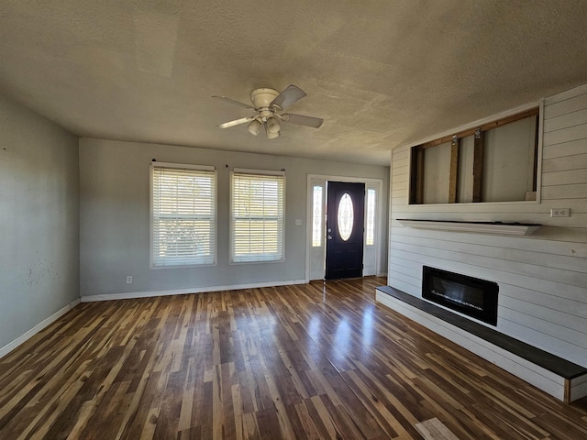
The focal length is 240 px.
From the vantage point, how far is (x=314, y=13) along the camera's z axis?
1.37 meters

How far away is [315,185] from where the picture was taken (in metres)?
5.19

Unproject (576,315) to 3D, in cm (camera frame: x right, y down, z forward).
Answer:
(245, 83, 211)

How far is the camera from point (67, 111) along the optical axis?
280 centimetres

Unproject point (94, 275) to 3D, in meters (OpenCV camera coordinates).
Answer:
(-3.23, 0.90, 3.93)

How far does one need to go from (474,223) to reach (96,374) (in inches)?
162

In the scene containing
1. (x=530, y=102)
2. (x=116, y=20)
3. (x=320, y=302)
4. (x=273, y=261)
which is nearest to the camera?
(x=116, y=20)

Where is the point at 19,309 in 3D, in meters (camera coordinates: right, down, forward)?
(-2.96, 0.97, 2.63)

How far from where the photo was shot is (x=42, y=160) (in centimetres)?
297

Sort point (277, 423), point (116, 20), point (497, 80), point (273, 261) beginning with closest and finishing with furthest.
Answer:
point (116, 20) < point (277, 423) < point (497, 80) < point (273, 261)

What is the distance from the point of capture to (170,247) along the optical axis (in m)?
4.24

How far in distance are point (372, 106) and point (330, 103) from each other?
18.0 inches

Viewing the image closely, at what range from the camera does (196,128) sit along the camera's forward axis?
3.30 metres

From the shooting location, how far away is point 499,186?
285 cm

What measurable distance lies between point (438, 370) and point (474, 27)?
2.76 meters

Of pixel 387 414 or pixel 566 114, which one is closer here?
pixel 387 414

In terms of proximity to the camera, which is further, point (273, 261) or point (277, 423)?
point (273, 261)

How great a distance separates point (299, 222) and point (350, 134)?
2.16 m

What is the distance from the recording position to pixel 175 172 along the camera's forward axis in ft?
13.8

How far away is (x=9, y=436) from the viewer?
1.57m

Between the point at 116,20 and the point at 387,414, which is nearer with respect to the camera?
the point at 116,20

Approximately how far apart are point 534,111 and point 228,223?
172 inches

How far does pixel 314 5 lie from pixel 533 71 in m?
1.85
